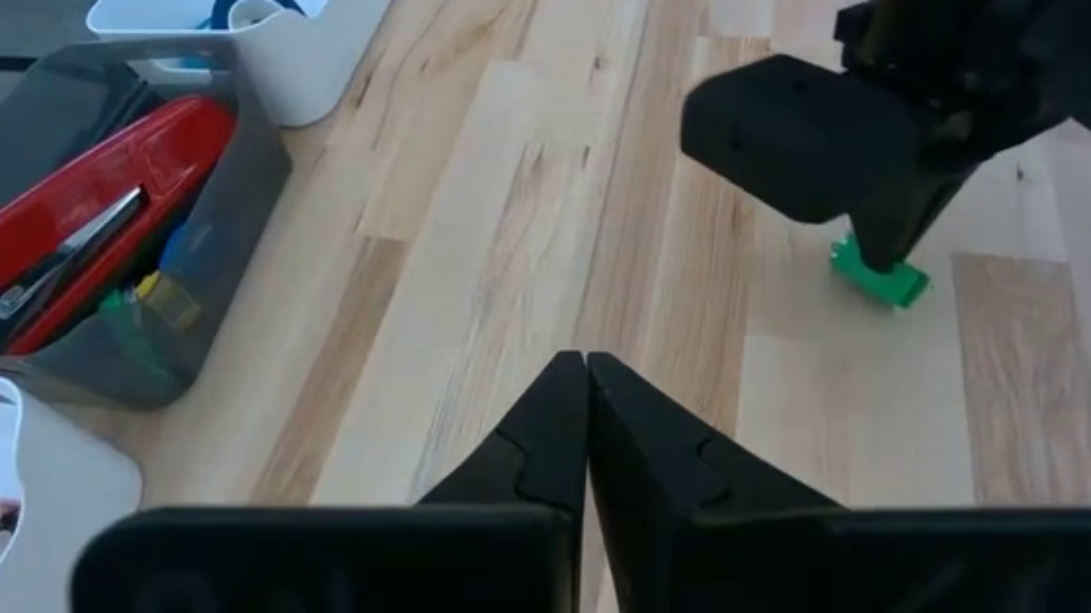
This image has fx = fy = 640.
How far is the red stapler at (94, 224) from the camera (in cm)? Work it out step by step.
Real span ~ 5.8 cm
Opposite edges: (56, 172), (124, 266)
Span in the image = sqrt((124 - 56)**2 + (266 - 172)**2) = 116 px
Distance = focal length * real span / span in the image = 640 * 5.8 / 116 = 32.0 cm
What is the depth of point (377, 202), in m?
0.37
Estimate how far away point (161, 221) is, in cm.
34.9
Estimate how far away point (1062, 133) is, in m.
0.31
